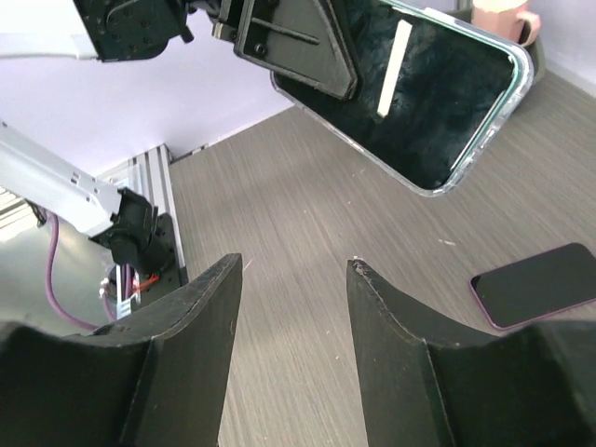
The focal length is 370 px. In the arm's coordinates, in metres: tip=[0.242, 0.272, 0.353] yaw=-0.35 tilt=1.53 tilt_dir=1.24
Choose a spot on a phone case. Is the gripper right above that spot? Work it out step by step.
Phone case: pixel (509, 100)
Spot straight below the gripper: (372, 413)
Offset right in the image ~ 0.097 m
Offset up in the image ~ 0.057 m
Image right, in the arm's axes = (cos(yaw), sin(yaw)) = (cos(-0.35), sin(-0.35)) = (0.939, -0.343)
Image up, in the arm's axes = (-sin(yaw), cos(yaw)) = (0.343, 0.939)
Move = offset right * image right + offset up * image up = 0.097 * (0.939, -0.343) + 0.057 * (0.343, 0.939) = (0.111, 0.020) m
Goal = tip + move = (0.242, 0.272) + (0.111, 0.020) = (0.353, 0.292) m
Distance to move = sqrt(0.111**2 + 0.020**2) = 0.113 m
Lined up (within 0.02 m)? 0.113 >= 0.02, so no
